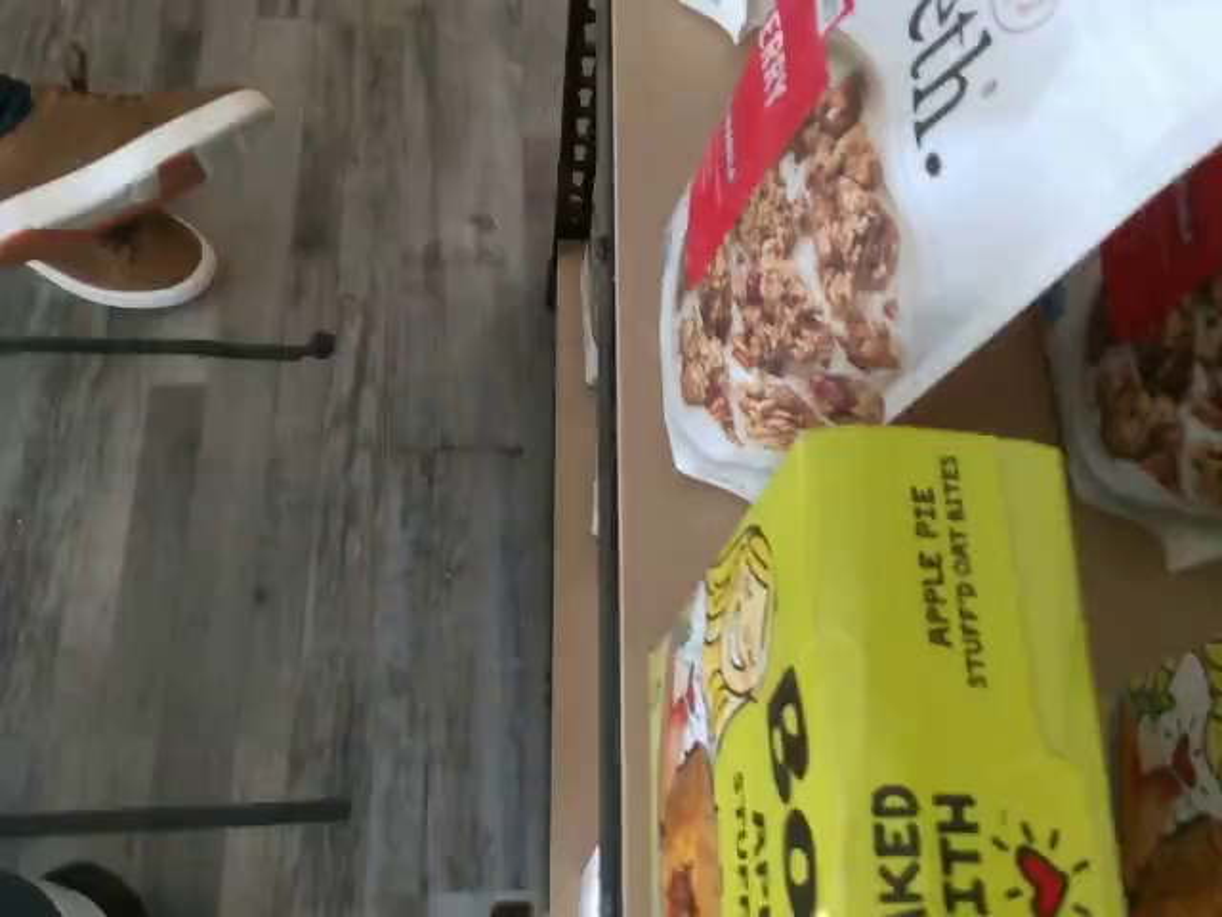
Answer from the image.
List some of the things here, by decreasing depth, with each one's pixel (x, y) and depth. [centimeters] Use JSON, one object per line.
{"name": "brown shoe", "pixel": [153, 260], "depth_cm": 115.2}
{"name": "brown shoe", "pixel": [81, 159], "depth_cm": 105.4}
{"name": "white granola bag", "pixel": [1135, 339], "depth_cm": 34.0}
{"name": "white granola bag", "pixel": [879, 193], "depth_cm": 24.7}
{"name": "yellow snack box", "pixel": [879, 698], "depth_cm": 18.0}

